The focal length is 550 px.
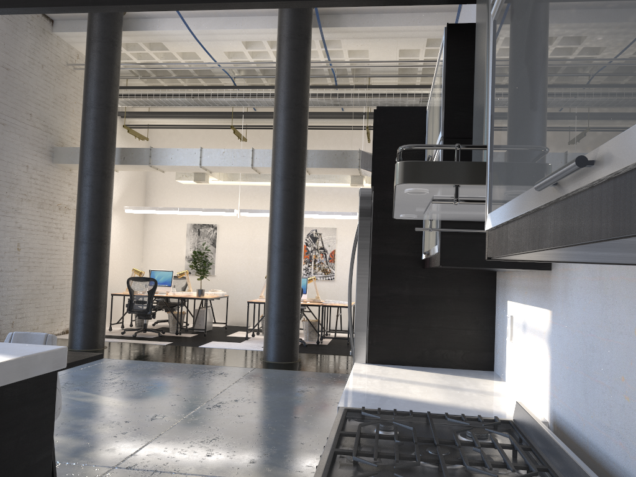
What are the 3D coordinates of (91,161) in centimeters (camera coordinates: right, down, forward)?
(-348, -131, 847)

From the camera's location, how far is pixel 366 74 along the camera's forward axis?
10.6 m

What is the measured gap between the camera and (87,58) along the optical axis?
8.60 metres

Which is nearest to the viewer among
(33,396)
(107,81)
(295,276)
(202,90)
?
(33,396)

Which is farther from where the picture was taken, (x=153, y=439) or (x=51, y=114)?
(x=51, y=114)

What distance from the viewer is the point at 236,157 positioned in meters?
9.09

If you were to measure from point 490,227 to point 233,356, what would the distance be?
7755 millimetres

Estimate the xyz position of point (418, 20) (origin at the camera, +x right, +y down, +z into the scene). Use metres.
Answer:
(1.56, -3.54, 8.58)

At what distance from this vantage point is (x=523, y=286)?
2148mm

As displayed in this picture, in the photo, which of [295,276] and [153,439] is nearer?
[153,439]

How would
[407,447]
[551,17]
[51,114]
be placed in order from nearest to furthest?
[551,17]
[407,447]
[51,114]

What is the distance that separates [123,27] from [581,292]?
9468 mm

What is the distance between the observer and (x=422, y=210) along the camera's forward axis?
61.3 inches

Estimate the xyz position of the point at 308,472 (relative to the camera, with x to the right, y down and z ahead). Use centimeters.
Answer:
(-6, 150, 365)

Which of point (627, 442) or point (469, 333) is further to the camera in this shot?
point (469, 333)

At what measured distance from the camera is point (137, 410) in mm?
5042

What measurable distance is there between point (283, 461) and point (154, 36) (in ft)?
26.1

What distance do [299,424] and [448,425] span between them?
3.23m

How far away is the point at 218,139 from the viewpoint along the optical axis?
510 inches

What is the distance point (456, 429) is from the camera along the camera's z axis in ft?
5.66

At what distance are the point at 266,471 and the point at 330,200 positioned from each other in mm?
9276

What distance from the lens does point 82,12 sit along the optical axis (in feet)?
6.26

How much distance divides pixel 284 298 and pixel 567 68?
7559 mm
